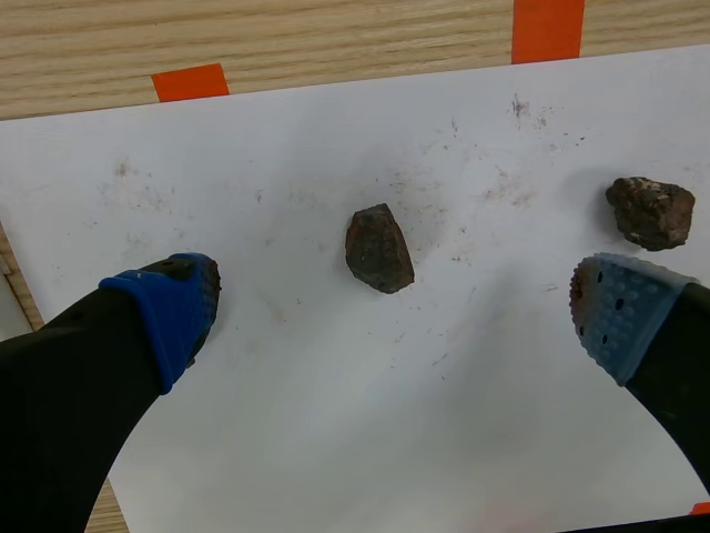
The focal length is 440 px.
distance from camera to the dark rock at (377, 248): 128 mm
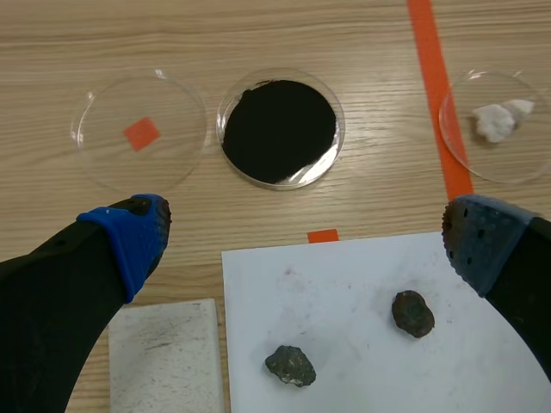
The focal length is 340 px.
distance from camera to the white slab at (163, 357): 194 mm
